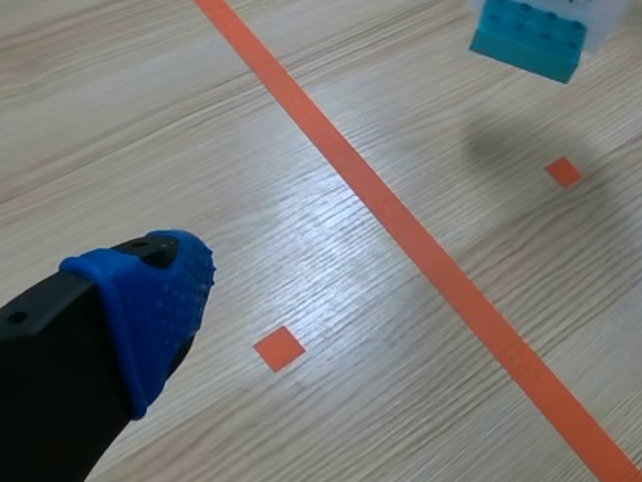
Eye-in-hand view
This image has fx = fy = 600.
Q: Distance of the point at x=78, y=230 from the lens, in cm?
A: 36.9 cm
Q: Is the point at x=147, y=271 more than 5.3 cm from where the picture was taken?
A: yes
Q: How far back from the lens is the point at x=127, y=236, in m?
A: 0.366 m
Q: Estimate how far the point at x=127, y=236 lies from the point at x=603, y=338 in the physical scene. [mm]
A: 278 mm
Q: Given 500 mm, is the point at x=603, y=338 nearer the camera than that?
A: yes
